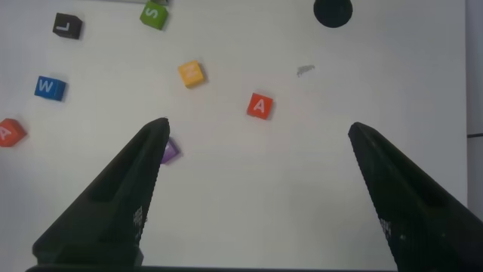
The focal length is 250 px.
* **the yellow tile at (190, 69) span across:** 0.029 m
